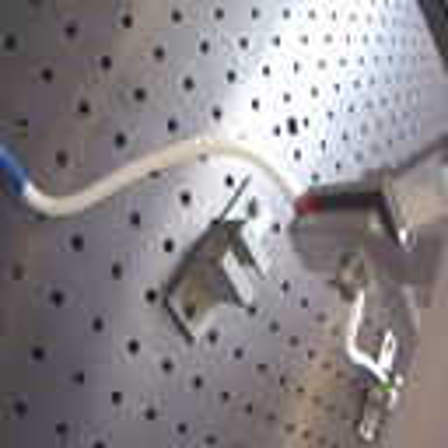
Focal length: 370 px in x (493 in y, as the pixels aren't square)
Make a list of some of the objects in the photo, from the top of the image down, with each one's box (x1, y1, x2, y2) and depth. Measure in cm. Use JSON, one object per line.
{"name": "grey metal bracket", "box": [168, 178, 273, 340], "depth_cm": 22.2}
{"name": "grey metal bracket", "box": [357, 329, 399, 441], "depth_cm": 34.6}

